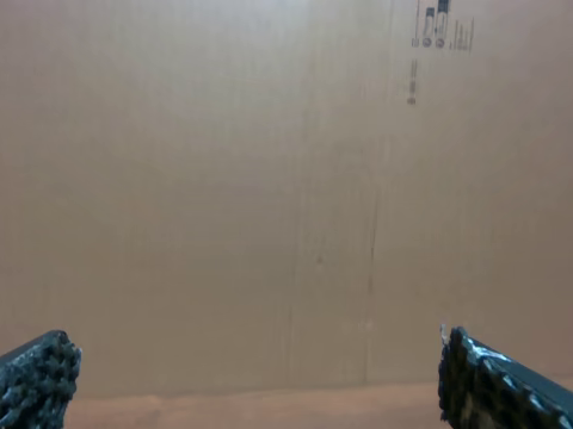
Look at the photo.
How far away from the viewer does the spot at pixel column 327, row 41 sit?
Around 65.7 centimeters
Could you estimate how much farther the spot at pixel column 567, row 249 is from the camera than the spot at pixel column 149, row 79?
Around 17.6 centimeters
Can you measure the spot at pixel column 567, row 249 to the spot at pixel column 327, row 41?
Around 61.4 centimeters
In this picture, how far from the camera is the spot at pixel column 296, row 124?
Around 66.0 centimeters
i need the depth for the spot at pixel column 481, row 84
Around 71.6 centimeters
